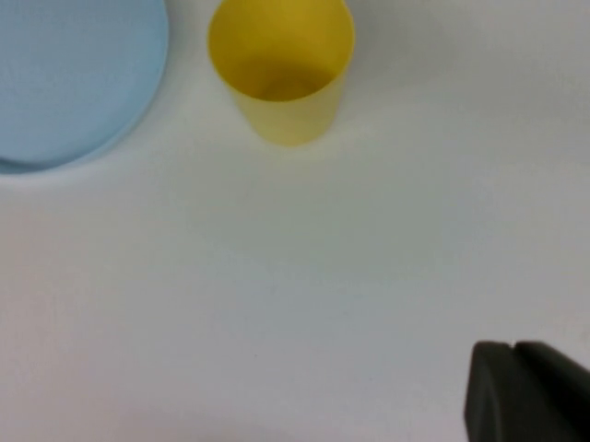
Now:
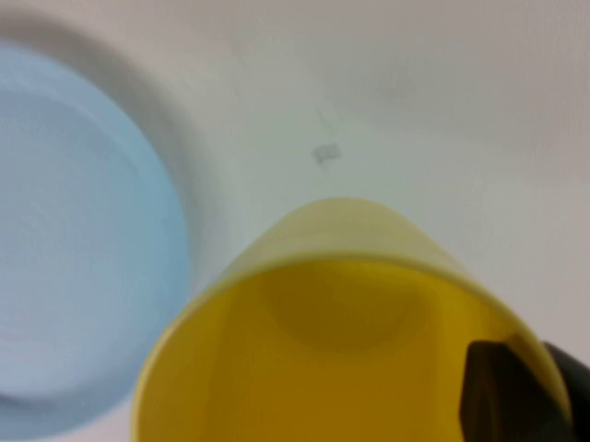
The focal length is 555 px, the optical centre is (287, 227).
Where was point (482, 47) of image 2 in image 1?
out of view
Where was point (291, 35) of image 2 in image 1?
out of view
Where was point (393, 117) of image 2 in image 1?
out of view
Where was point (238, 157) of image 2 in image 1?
out of view
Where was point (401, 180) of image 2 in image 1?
out of view
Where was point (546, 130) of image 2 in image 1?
out of view
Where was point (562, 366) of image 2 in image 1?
on the gripper
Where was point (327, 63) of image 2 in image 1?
out of view
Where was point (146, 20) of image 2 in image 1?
out of view
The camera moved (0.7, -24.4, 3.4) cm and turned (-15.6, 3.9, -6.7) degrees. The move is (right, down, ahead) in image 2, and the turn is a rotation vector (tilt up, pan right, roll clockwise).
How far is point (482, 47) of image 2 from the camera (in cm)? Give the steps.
Match in image 1: out of view, so can't triangulate
Depth ≈ 30.0 cm
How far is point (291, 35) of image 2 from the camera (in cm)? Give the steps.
Match in image 1: out of view, so can't triangulate
Depth ≈ 29.7 cm
